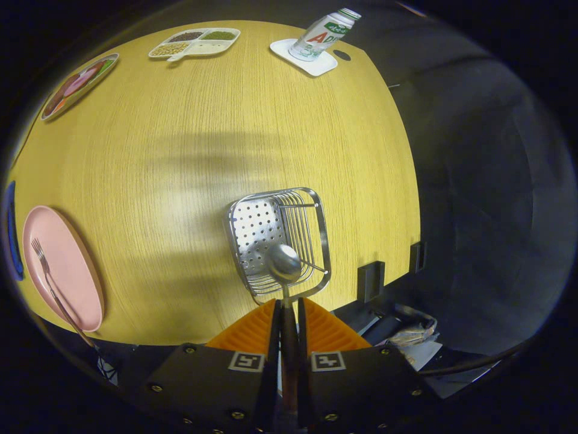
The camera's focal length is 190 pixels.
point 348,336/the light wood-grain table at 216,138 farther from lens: light wood-grain table at 216,138
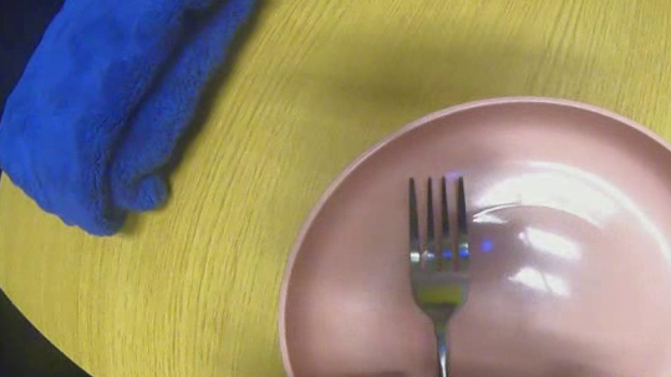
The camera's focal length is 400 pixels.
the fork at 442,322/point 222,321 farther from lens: point 222,321
